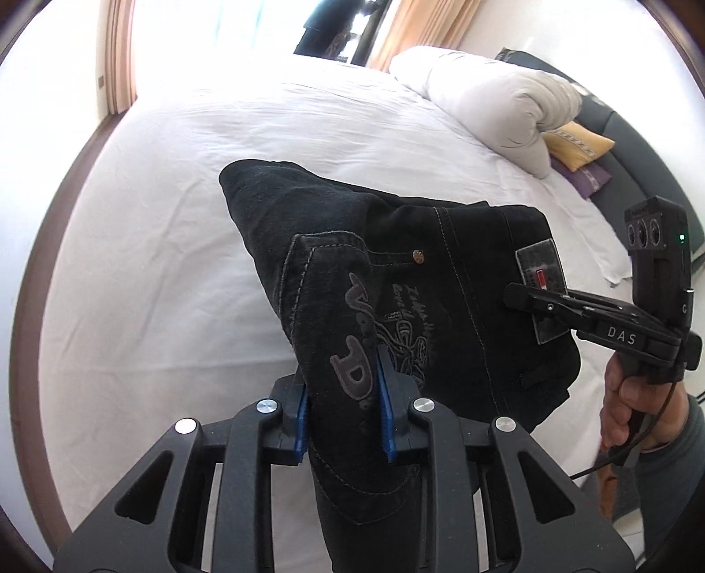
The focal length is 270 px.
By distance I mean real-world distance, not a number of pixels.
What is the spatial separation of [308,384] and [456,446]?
5.7cm

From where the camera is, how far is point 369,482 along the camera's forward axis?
0.308 ft

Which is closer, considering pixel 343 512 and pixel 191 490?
pixel 191 490

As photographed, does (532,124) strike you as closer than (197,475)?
No

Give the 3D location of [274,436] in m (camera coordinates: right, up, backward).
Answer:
(-0.020, -0.045, -0.070)

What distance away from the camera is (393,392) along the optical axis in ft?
0.29

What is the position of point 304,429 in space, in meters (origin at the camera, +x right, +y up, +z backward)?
(-0.012, -0.047, -0.079)

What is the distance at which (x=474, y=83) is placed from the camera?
2.409 ft

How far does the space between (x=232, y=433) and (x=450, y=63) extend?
135.3 centimetres

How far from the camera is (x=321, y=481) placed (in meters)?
0.09

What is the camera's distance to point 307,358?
9.9 centimetres

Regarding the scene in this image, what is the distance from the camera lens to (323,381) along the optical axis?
0.10m

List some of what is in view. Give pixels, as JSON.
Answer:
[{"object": "white bed", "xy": [185, 211]}]

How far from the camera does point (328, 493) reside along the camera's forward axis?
8.8 centimetres

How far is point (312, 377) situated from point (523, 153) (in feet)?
3.71

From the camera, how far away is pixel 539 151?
773 millimetres

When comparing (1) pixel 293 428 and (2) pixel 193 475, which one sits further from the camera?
(1) pixel 293 428
